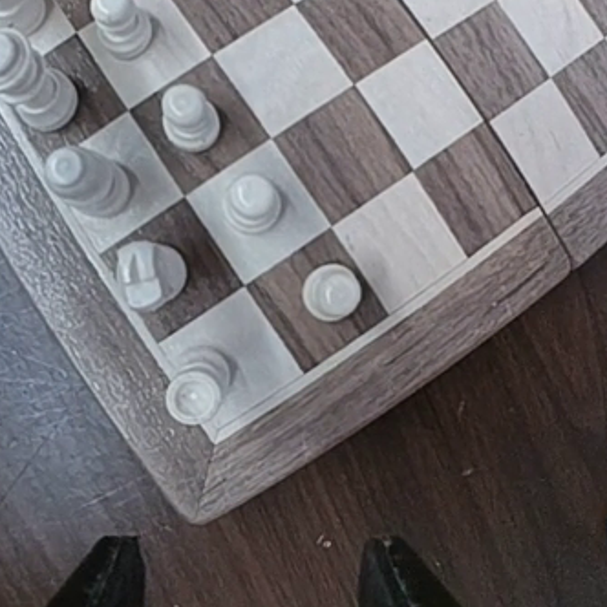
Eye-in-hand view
Query: How much left-right adjustment before the fingers are lined up with the board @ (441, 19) in mm? Answer in JSON. Use signs: + is right.
Result: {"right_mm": 60}
Query: Looking at this photo, what's the depth of the board in mm? Answer in JSON.
Result: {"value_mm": 178}
